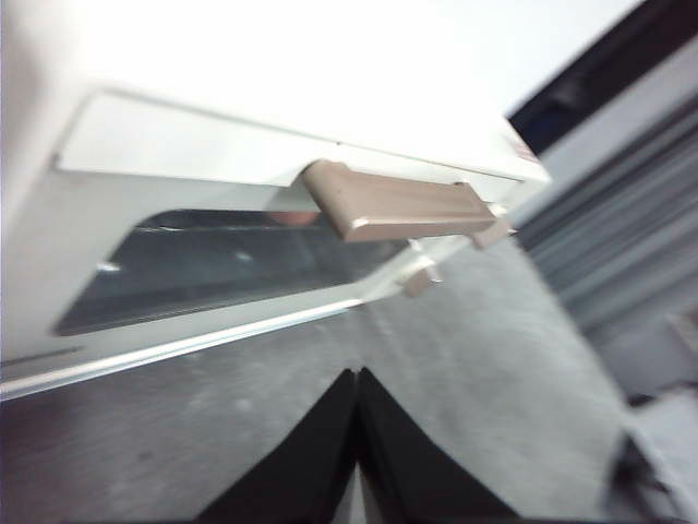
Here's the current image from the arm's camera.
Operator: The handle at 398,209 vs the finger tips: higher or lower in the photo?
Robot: higher
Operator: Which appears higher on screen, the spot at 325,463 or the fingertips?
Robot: the fingertips
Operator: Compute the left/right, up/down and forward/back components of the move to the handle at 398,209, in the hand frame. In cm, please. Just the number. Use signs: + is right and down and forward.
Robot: (+1.4, -2.6, +7.0)
